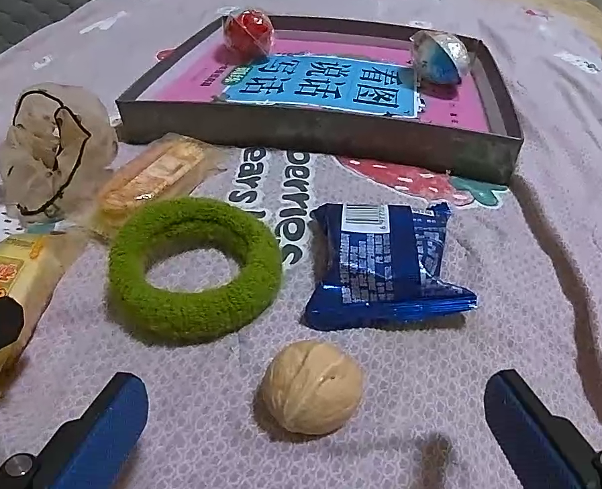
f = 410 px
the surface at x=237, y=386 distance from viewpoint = 0.15 meters
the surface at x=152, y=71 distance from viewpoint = 0.33 meters
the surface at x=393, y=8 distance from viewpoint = 0.54 meters
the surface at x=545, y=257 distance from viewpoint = 0.20 meters
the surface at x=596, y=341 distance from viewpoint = 0.15 meters
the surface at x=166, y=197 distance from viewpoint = 0.22 meters
